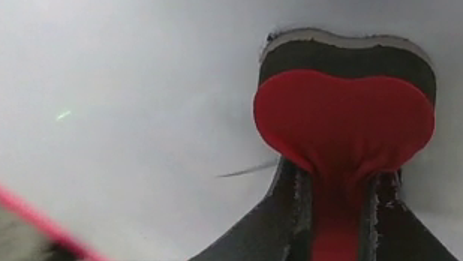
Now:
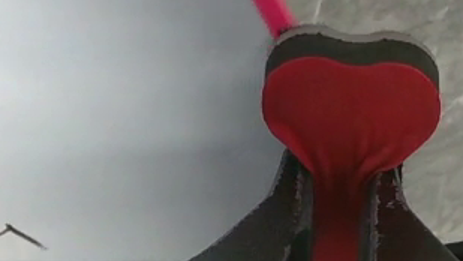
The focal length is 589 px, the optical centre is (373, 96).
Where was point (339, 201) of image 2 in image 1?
moved
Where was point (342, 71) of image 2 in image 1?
moved
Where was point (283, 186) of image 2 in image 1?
on the gripper
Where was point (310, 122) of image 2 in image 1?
moved
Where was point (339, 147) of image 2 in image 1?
moved
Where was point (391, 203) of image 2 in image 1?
on the gripper
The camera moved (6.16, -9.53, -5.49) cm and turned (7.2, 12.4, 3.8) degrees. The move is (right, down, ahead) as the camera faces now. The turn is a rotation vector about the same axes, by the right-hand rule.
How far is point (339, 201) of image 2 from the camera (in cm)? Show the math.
Match in image 1: it moved, so can't triangulate
Estimated depth ≈ 12.7 cm
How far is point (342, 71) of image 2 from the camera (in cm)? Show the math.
Match in image 1: it moved, so can't triangulate
Estimated depth ≈ 11.8 cm
